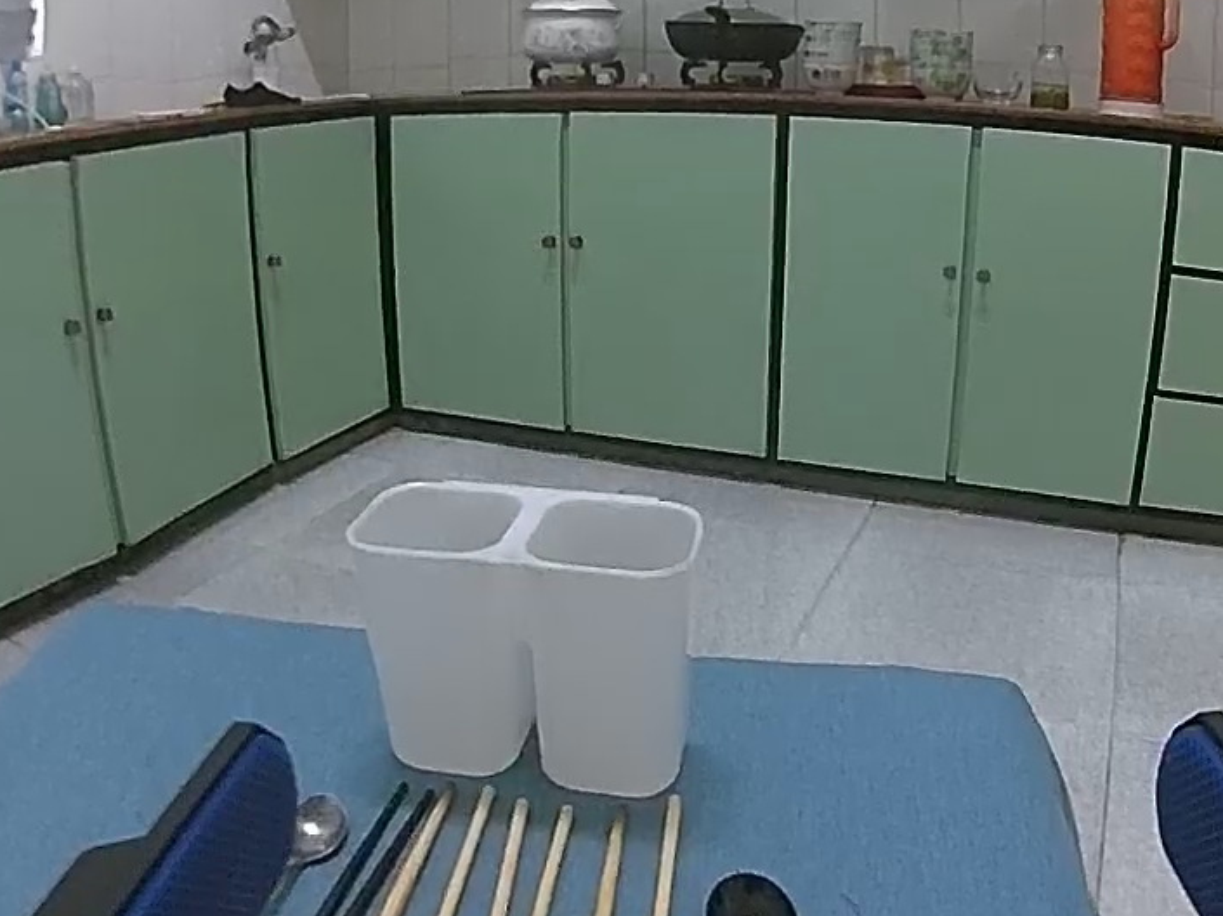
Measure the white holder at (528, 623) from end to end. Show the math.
True size ≈ 13.7 cm
Endpoints: (503, 772), (529, 486)
Size in the image = sqrt((529 - 503)^2 + (772 - 486)^2) = 287 px
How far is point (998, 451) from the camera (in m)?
2.039
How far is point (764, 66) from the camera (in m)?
2.270
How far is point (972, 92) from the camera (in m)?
2.027
